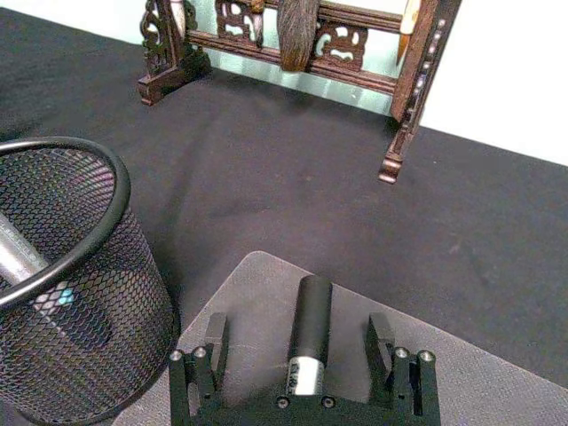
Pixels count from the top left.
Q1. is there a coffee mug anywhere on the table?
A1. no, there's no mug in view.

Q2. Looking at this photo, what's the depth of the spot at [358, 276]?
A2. about 0.214 metres

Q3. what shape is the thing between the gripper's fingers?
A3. a long cylinder

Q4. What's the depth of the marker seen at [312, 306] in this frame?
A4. about 0.178 metres

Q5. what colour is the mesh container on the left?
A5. black

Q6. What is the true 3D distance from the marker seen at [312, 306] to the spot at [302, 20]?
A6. about 0.200 metres

